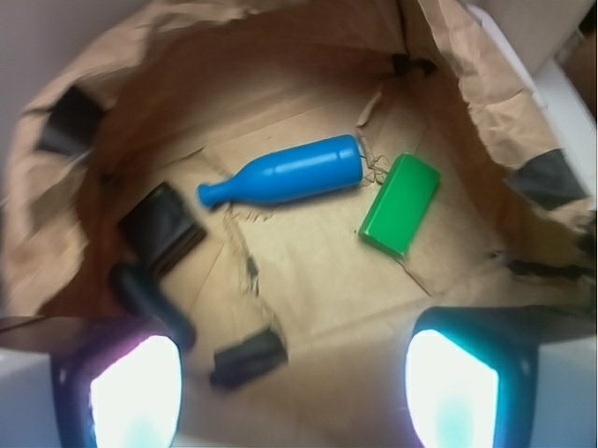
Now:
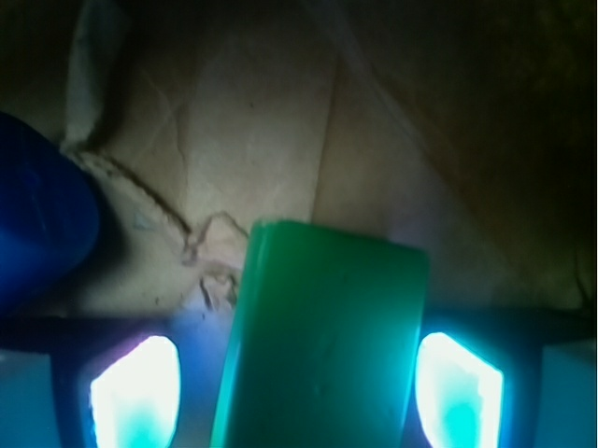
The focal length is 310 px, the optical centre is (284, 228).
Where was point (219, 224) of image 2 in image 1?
[383, 158]
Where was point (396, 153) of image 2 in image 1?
[438, 152]
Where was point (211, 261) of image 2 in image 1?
[378, 167]
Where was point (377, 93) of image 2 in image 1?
[436, 135]
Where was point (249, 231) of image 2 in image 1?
[391, 162]
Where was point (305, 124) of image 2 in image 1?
[414, 138]
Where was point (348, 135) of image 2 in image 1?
[426, 144]
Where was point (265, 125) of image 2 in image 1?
[403, 135]
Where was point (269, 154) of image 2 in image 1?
[402, 143]
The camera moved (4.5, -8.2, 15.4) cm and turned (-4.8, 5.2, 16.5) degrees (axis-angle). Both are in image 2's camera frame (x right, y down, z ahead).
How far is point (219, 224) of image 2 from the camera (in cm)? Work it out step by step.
Same point in image 1: (383, 158)
Lens distortion: small
With the camera's turn undone = (383, 158) rotated by (4.8, -5.2, -16.5) degrees = (328, 111)
Shift in y = 111 - 224 = -113 px
Pixels from centre = 111 - 228 = -117 px
Depth = (focal length * move down - pixels from centre * move ahead) / shift = (310 * (-8.2) - (-117) * 15.4) / (-113) = (-2542 - (-1801.8)) / (-113) = -740.2 / (-113) = 6.6 cm
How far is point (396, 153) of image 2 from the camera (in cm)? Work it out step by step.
Same point in image 1: (438, 152)
Lens distortion: small
With the camera's turn undone = (438, 152) rotated by (4.8, -5.2, -16.5) degrees = (378, 91)
Shift in y = 91 - 153 = -62 px
Pixels from centre = 91 - 228 = -137 px
Depth = (focal length * move down - pixels from centre * move ahead) / shift = (310 * (-8.2) - (-137) * 15.4) / (-62) = (-2542 - (-2109.8)) / (-62) = -432.2 / (-62) = 7.0 cm
